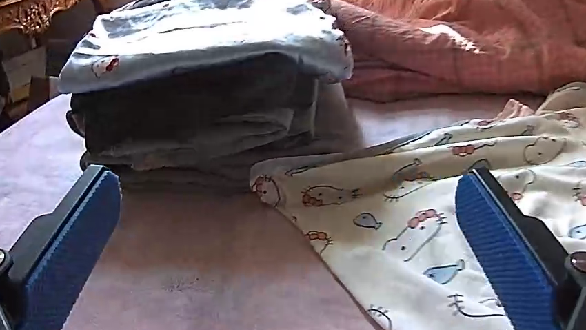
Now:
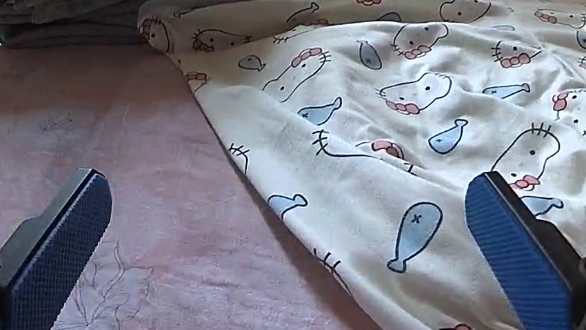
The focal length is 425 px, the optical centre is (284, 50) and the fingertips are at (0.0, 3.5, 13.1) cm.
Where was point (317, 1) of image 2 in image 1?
[419, 157]
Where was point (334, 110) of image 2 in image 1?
[458, 270]
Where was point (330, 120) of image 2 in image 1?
[455, 279]
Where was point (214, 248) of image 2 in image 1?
out of view
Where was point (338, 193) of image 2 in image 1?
out of view
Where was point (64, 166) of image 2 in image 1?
[203, 328]
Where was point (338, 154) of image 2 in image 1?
[474, 315]
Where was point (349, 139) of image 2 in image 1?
[475, 297]
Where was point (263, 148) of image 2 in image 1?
[401, 310]
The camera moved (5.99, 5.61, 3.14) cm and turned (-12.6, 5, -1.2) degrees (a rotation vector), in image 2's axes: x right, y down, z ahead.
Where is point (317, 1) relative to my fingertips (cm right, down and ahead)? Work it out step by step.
Same point in image 1: (419, 157)
Lens distortion: too large to triangulate
Depth: about 34.4 cm
Right of the camera = (x - centre x) * depth / focal length = (317 - 284) * 34.4 / 425 = 2.7 cm
Down from the camera = (y - centre y) * depth / focal length = (1 - 50) * 34.4 / 425 = -4.0 cm
Offset = (right, down, depth) - fingertips = (2.7, -4.0, 34.4) - (0.0, 3.5, 13.1) = (2.7, -7.5, 21.3) cm
Between the fingers? no
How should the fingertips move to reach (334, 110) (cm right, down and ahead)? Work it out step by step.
Same point in image 1: (458, 270)
Lens distortion: too large to triangulate
Depth: about 22.9 cm
Right of the camera = (x - centre x) * depth / focal length = (334 - 284) * 22.9 / 425 = 2.7 cm
Down from the camera = (y - centre y) * depth / focal length = (110 - 50) * 22.9 / 425 = 3.2 cm
Offset = (right, down, depth) - fingertips = (2.7, 3.2, 22.9) - (0.0, 3.5, 13.1) = (2.7, -0.3, 9.8) cm
Between the fingers? no
